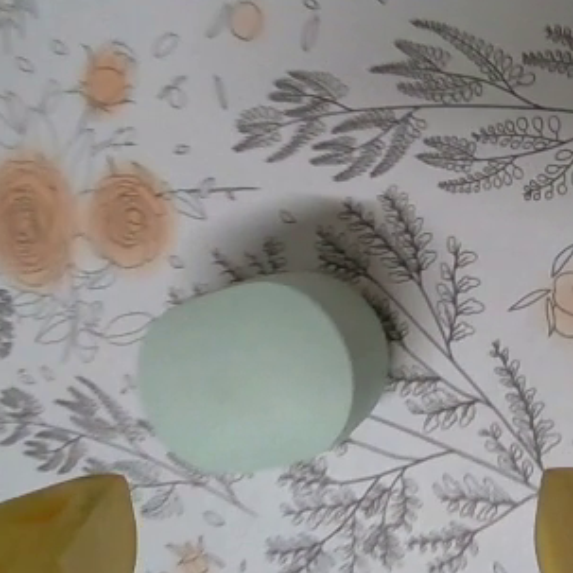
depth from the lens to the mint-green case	6.2 in.
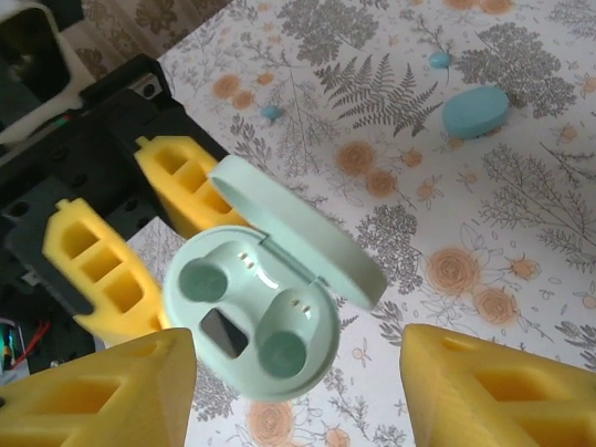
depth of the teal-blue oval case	15.6 in.
